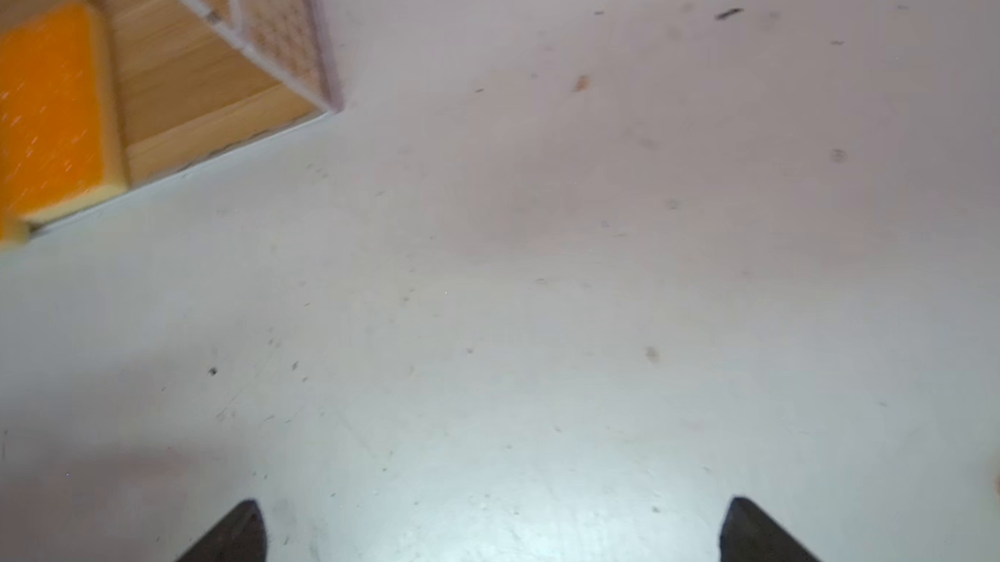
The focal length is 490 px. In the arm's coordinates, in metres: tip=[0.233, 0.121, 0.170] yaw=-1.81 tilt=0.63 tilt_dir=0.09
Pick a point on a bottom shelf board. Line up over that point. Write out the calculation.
Bottom shelf board: pixel (196, 99)
Spot straight below the gripper: (554, 393)
Offset right in the image ~ -0.213 m
Offset up in the image ~ 0.161 m
Image right, in the arm's axes = (cos(yaw), sin(yaw)) = (cos(-1.81), sin(-1.81)) = (-0.237, -0.972)
Image up, in the arm's axes = (-sin(yaw), cos(yaw)) = (0.972, -0.237)
Move = offset right * image right + offset up * image up = -0.213 * (-0.237, -0.972) + 0.161 * (0.972, -0.237) = (0.207, 0.169) m
New position = tip + move = (0.233, 0.121) + (0.207, 0.169) = (0.440, 0.290) m
Length of the move = sqrt(0.207**2 + 0.169**2) = 0.267 m
Lined up before the move (within 0.02 m)? 0.267 >= 0.02, so no
